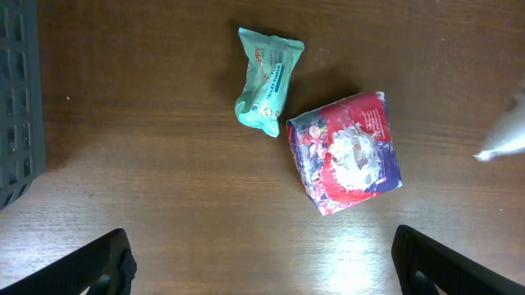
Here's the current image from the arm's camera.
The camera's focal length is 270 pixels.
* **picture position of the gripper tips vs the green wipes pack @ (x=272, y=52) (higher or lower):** Lower.
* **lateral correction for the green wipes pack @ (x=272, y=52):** Right.
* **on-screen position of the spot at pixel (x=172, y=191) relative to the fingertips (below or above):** Above.
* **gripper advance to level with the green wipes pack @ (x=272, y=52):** 10.3 in.
